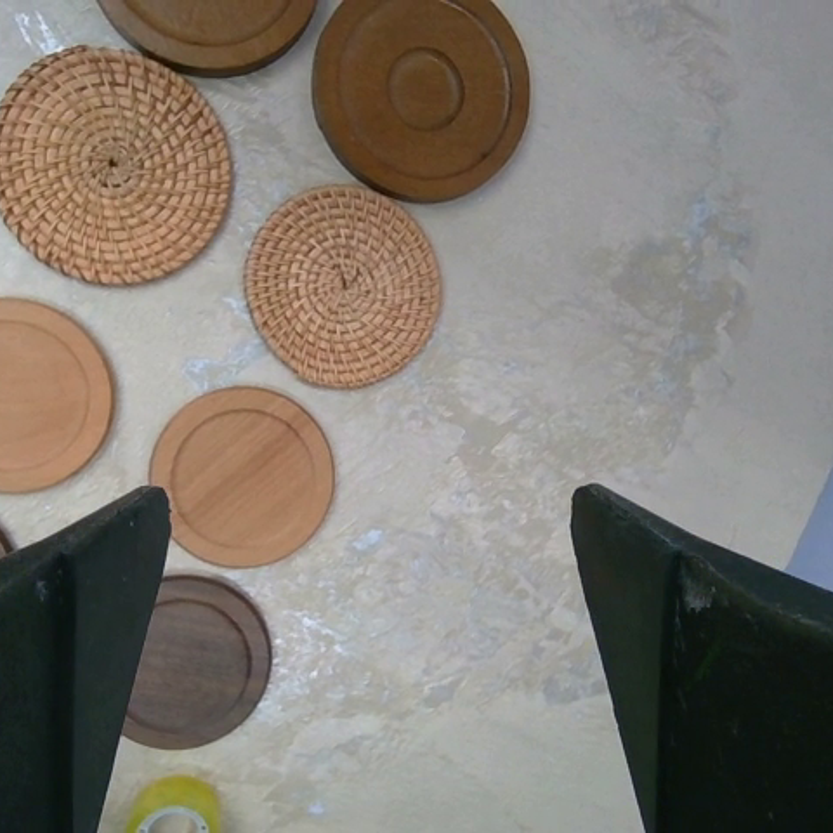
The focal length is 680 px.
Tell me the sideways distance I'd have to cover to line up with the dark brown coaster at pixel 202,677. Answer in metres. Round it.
left: 0.09

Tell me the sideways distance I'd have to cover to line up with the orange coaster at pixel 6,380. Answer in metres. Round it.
left: 0.17

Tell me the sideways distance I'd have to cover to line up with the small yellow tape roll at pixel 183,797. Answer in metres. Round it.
left: 0.09

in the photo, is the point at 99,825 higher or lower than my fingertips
lower

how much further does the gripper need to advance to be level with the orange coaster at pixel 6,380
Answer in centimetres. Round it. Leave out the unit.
13

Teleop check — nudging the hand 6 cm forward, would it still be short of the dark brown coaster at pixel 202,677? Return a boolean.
false

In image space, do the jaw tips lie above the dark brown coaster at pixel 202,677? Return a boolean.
true

